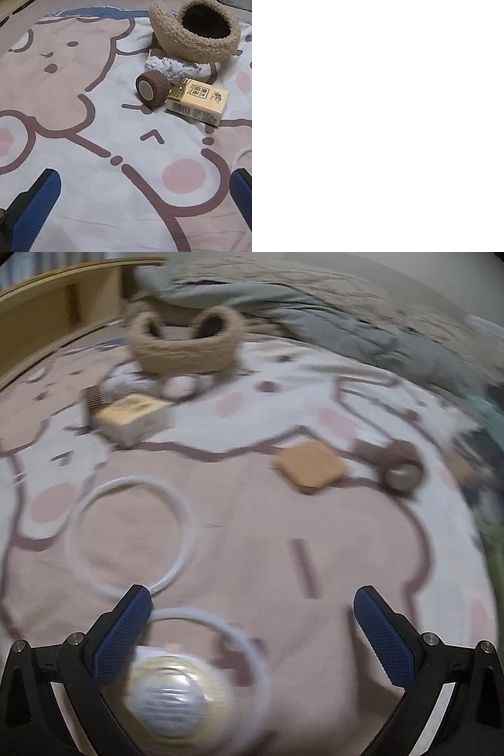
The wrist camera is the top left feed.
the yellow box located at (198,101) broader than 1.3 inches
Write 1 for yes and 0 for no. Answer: 1
